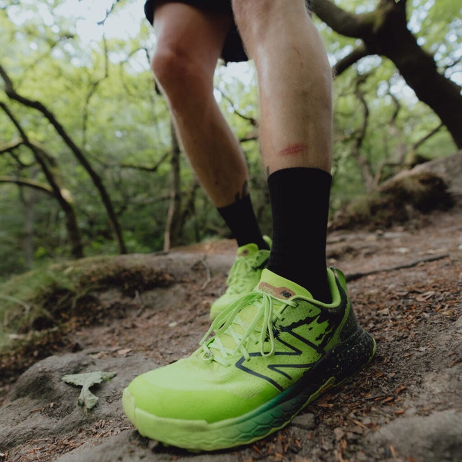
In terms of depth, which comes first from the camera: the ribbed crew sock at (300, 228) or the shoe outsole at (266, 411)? The shoe outsole
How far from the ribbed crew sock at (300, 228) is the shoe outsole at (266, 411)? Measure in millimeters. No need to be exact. 194 millimetres
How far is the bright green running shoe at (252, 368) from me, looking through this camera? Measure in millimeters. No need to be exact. 404 millimetres
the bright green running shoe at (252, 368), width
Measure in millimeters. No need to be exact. 132 millimetres
